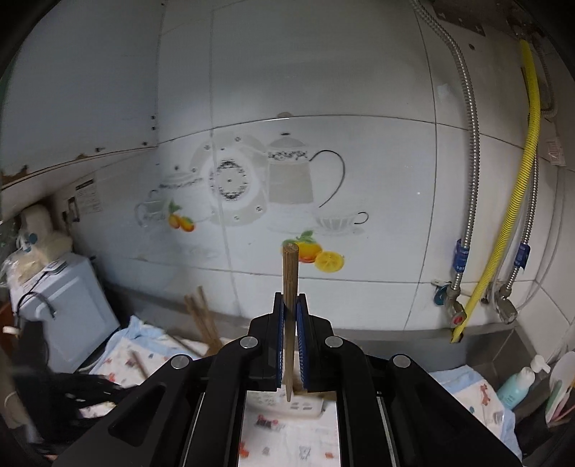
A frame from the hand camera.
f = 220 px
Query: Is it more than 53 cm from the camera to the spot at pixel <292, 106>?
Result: Nope.
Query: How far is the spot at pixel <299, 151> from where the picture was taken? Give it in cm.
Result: The distance between the camera and the spot at pixel <299, 151> comes out to 28.5 cm.
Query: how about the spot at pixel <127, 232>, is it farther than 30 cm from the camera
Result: Yep.
